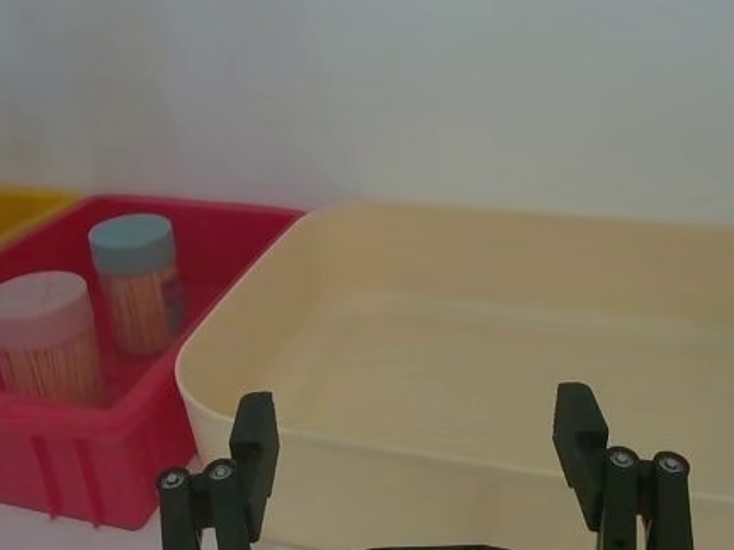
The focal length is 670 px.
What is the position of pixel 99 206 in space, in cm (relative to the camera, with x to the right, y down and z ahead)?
(-19.2, -5.0, 48.1)

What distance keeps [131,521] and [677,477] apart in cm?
23.1

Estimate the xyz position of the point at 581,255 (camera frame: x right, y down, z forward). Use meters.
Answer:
(0.133, -0.012, 0.412)

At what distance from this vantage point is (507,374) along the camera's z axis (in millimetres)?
380

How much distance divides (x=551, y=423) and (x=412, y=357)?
3.77 inches

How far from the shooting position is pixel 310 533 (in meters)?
0.26

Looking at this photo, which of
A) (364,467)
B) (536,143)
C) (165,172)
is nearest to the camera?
(364,467)

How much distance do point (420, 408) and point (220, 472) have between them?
0.23 m

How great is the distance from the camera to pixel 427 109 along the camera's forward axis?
41.5 cm

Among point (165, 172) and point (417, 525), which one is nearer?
point (417, 525)

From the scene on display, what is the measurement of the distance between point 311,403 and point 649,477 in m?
0.25

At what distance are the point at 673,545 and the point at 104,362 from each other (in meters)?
0.35

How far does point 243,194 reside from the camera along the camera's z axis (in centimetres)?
49.6

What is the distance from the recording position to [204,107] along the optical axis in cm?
47.4

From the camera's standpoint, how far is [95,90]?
500 millimetres

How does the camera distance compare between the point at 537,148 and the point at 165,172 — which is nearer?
the point at 537,148

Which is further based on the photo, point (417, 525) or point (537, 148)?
point (537, 148)

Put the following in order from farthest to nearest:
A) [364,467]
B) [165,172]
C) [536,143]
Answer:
[165,172]
[536,143]
[364,467]

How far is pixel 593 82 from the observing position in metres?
0.37

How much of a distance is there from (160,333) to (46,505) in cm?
13.4

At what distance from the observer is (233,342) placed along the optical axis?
32.9cm

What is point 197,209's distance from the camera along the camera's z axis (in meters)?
0.48

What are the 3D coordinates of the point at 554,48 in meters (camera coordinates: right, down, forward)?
(0.105, -0.127, 0.370)
